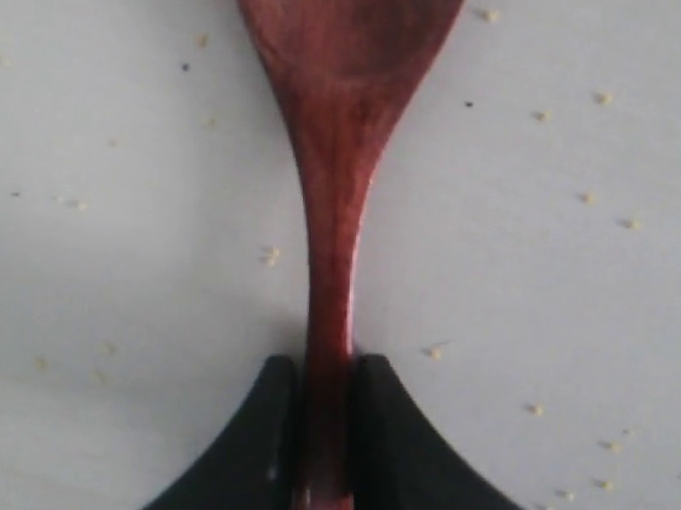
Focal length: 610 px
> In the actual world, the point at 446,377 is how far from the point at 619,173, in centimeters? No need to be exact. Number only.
5
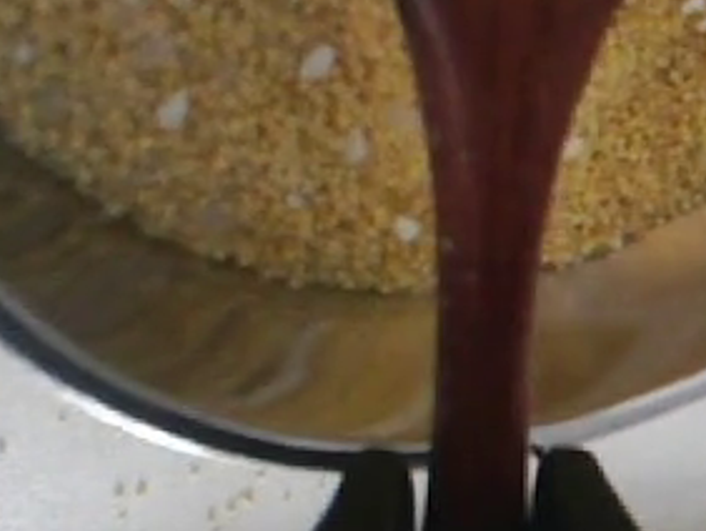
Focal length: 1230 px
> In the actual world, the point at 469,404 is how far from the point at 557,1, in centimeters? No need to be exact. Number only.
3
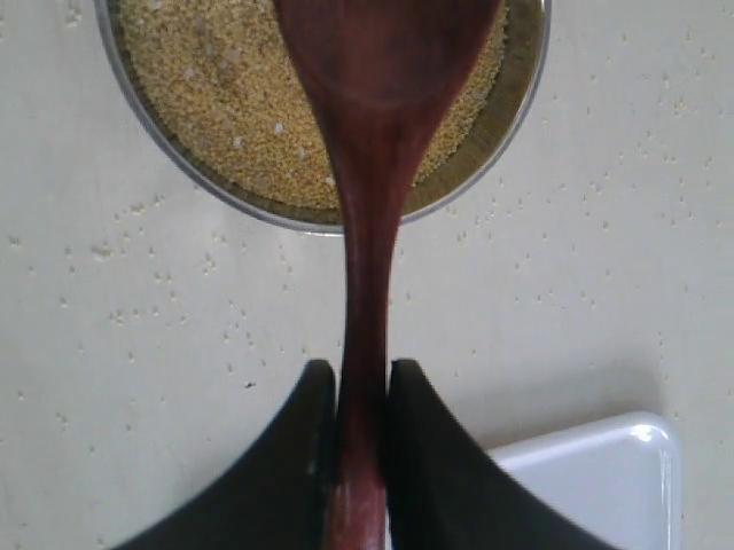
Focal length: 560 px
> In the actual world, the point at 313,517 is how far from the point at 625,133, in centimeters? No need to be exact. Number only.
27
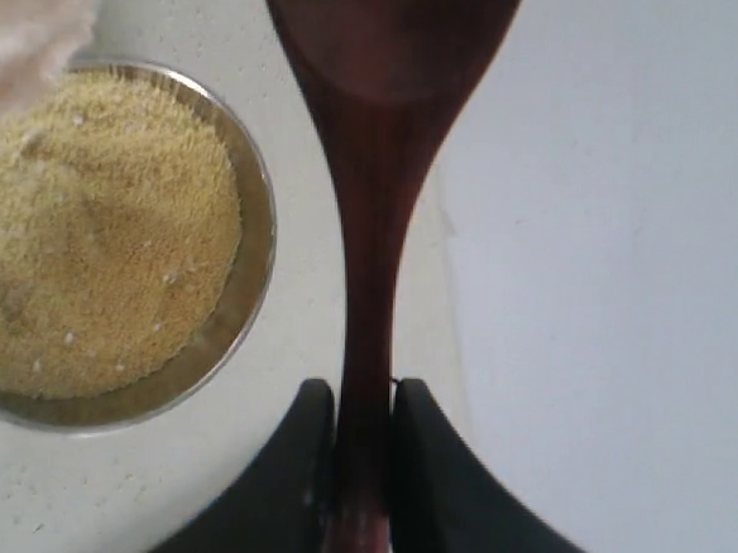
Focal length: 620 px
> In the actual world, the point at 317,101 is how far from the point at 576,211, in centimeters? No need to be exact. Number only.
37
